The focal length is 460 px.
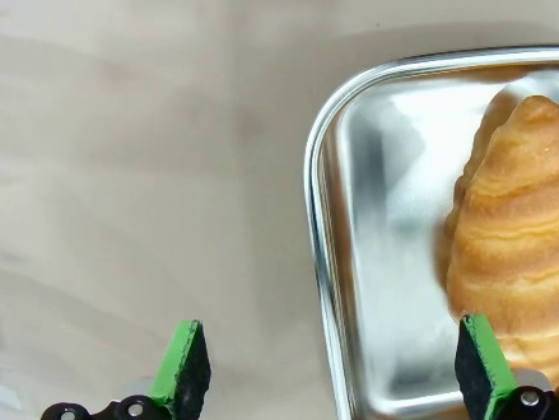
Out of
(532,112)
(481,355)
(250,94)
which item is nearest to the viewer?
(481,355)

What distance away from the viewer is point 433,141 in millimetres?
169

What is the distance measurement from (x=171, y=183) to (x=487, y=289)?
128 millimetres

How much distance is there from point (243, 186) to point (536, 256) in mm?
113

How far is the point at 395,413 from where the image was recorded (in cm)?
21.6

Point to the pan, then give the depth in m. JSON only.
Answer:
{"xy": [381, 220], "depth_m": 0.182}

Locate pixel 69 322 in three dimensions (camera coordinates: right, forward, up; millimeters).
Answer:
(-107, 214, -57)

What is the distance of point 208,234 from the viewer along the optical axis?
19.0 cm

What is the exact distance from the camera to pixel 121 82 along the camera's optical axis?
6.66 inches

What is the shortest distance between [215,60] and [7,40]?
9.6cm

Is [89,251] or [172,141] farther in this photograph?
[89,251]

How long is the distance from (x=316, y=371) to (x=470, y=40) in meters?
0.162

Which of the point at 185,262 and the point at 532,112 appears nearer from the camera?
the point at 532,112

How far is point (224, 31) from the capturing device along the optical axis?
160 millimetres

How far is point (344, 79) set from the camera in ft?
0.536

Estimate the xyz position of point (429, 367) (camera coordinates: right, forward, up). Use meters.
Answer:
(0.072, 0.208, -0.077)

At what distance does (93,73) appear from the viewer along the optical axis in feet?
0.552

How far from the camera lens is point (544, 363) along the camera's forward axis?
0.154 m

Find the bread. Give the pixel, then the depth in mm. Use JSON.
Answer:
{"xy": [534, 234], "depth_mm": 142}
